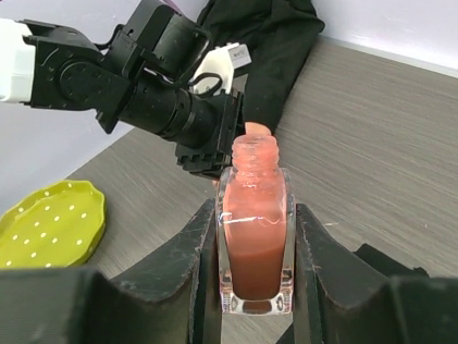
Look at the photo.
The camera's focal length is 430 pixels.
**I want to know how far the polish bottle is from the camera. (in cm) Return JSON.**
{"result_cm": 11}

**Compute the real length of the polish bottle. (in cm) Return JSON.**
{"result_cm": 5}

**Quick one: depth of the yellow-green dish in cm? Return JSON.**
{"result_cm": 62}

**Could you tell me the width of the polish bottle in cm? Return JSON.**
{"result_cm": 2}

